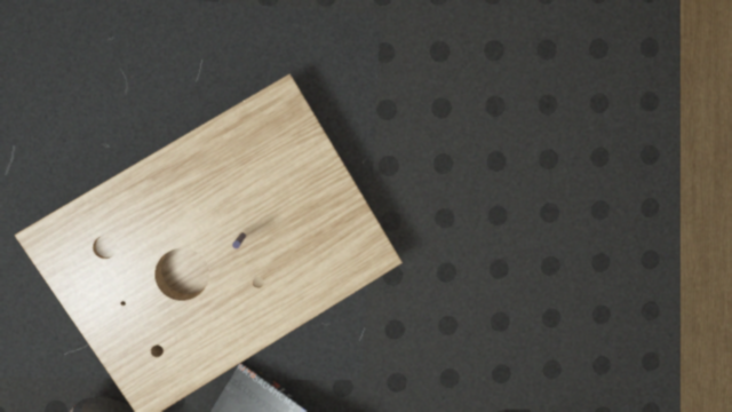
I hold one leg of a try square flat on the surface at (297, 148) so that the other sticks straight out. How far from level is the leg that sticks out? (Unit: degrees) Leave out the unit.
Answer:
90
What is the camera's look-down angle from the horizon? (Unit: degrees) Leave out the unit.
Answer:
82
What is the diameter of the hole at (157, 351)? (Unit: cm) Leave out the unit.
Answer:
1
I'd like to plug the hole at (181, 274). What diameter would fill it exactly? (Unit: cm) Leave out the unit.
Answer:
4
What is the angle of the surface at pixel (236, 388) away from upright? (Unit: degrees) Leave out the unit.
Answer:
69
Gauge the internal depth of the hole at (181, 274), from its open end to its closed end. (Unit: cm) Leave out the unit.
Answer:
2
